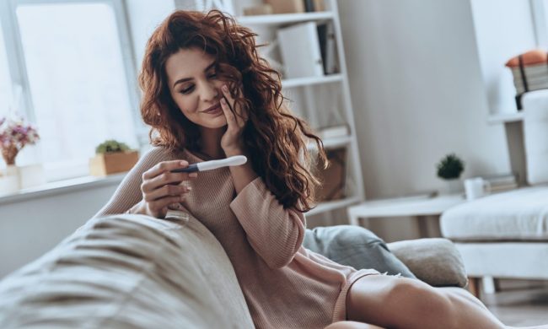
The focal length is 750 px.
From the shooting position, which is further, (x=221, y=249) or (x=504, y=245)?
(x=504, y=245)

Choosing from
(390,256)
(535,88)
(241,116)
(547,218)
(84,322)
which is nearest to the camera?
(84,322)

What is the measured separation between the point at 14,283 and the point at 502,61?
356 cm

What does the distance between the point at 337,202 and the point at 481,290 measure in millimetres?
1258

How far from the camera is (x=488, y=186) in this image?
11.8ft

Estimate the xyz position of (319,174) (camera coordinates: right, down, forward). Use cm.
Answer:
(25, 5, 421)

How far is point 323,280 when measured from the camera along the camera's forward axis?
164cm

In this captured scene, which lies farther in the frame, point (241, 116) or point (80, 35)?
point (80, 35)

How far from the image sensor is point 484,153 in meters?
3.92

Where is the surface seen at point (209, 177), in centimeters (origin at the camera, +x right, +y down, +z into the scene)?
(-14, 3, 163)

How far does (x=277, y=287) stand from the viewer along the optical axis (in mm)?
1564

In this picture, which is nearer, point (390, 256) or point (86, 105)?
point (390, 256)

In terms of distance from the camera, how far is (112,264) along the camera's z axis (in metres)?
0.78

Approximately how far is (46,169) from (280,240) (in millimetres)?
2398

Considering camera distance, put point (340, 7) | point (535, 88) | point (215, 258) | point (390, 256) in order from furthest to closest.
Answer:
point (340, 7) → point (535, 88) → point (390, 256) → point (215, 258)

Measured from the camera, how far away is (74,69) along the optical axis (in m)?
3.82

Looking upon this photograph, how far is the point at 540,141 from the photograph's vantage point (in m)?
3.35

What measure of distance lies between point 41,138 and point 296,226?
94.6 inches

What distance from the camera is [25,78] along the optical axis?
3615 mm

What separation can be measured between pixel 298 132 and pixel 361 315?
1.63 ft

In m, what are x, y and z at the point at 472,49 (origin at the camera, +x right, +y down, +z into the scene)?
(1.02, -0.59, 3.88)

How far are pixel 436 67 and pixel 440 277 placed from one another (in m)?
2.27

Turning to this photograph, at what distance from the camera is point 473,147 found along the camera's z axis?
13.0 feet
